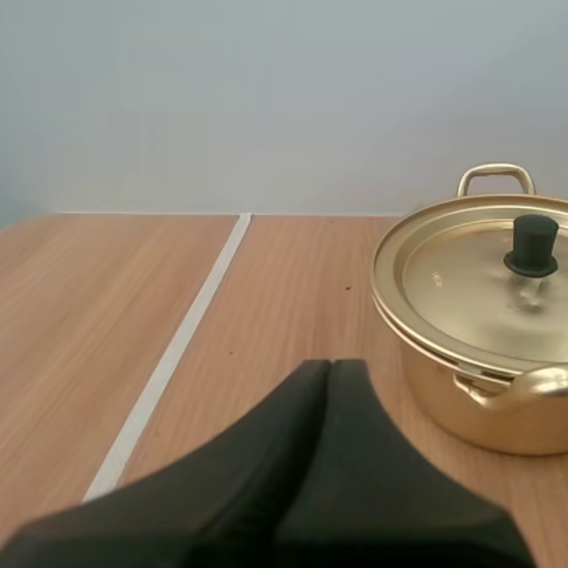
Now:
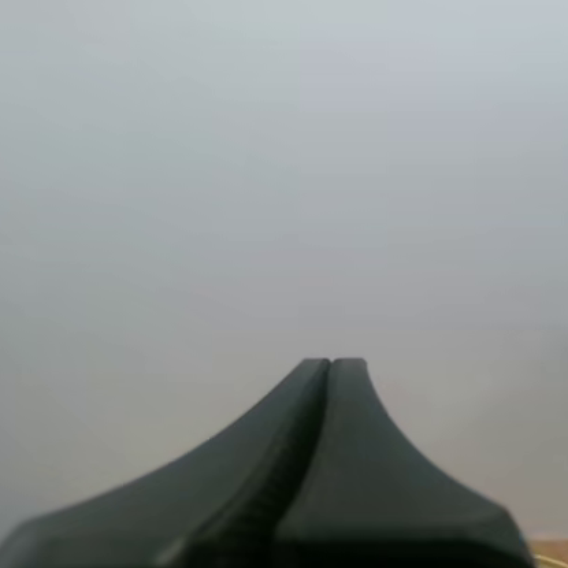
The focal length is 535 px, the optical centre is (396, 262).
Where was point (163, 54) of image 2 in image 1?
out of view
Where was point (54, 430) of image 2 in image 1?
out of view
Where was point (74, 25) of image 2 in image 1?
out of view
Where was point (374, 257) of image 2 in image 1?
out of view
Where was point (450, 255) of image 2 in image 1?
out of view
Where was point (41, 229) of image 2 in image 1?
out of view
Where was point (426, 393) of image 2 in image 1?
[432, 29]
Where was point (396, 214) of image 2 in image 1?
out of view
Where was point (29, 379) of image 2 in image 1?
out of view
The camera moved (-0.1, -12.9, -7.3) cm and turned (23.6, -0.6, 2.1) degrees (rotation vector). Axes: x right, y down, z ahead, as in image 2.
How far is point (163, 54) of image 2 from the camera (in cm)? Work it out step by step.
Match in image 1: out of view, so can't triangulate
Depth ≈ 46.4 cm
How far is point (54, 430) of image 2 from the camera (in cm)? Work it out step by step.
Match in image 1: out of view, so can't triangulate
Depth ≈ 53.4 cm
